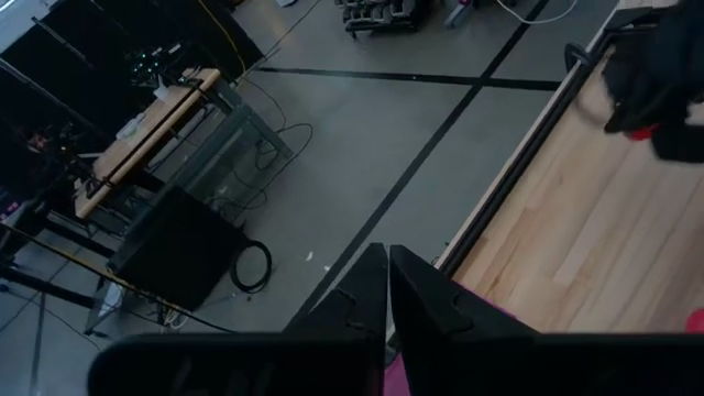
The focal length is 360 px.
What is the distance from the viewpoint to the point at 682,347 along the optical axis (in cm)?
3.5

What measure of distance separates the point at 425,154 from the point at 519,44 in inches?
38.50

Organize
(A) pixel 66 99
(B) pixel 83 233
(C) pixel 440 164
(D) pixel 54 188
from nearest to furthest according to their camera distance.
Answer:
(C) pixel 440 164 → (D) pixel 54 188 → (B) pixel 83 233 → (A) pixel 66 99

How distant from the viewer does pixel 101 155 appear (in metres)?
2.59

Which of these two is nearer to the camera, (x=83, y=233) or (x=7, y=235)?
(x=7, y=235)

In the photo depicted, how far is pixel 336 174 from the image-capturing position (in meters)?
2.45

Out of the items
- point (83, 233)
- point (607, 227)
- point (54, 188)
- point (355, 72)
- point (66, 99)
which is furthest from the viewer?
point (66, 99)

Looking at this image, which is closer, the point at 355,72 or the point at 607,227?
the point at 607,227

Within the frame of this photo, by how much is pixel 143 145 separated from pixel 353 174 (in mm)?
1314

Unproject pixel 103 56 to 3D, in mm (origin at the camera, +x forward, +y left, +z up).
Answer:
(3713, 2643, 1526)

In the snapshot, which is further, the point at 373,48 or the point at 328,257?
the point at 373,48

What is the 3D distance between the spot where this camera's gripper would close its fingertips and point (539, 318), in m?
0.49

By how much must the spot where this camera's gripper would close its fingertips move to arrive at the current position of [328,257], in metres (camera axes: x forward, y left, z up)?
(1.906, 0.158, -0.301)

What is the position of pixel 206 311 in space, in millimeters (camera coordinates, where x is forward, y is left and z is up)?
(2294, 960, -716)

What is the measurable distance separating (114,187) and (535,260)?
2376 mm

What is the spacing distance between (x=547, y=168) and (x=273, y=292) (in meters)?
1.76

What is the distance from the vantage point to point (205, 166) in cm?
247.2

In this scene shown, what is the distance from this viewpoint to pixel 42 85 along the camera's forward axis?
11.393 ft

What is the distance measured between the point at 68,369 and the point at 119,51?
10.218 feet

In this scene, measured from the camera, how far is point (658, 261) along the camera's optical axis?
0.46 m

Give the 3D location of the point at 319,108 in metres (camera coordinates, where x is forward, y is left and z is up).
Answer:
(3.141, 0.308, 0.820)

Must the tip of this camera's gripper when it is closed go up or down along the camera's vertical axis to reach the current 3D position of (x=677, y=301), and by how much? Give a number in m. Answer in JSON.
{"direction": "down", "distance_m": 0.104}

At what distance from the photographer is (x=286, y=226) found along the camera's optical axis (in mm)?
2387

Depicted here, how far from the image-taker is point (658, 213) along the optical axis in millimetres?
496

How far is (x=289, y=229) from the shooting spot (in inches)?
92.50

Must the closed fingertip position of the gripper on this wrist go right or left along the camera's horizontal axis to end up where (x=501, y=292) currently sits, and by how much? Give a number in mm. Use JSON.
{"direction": "right", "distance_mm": 216}

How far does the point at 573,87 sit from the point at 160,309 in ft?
8.99
